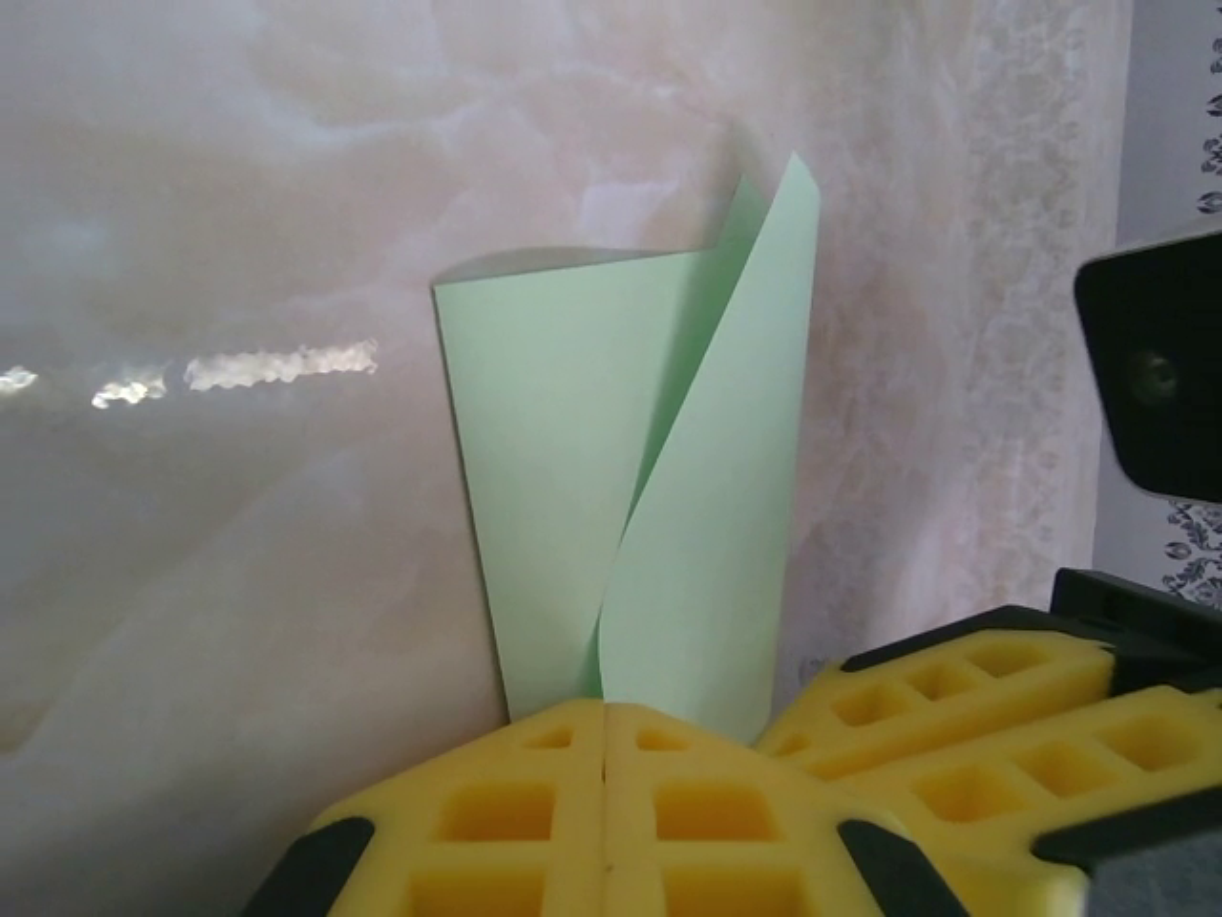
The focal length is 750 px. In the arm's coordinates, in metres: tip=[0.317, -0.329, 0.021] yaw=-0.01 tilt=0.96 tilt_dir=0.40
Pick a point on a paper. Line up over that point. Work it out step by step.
Paper: at (625, 392)
Going straight down, the gripper lands at: (605, 739)
Error right in the image ~ 0.007 m
Error up in the image ~ 0.043 m
Image right, in the arm's axes = (cos(yaw), sin(yaw)) = (cos(-0.01), sin(-0.01)) = (1.000, -0.010)
Image up, in the arm's axes = (-sin(yaw), cos(yaw)) = (0.010, 1.000)
Move = error right * image right + error up * image up = 0.007 * (1.000, -0.010) + 0.043 * (0.010, 1.000) = (0.007, 0.043) m
Goal = tip + move = (0.317, -0.329) + (0.007, 0.043) = (0.324, -0.286) m
Length of the move = sqrt(0.007**2 + 0.043**2) = 0.044 m
Lined up already (within 0.02 m)? 0.044 >= 0.02, so no
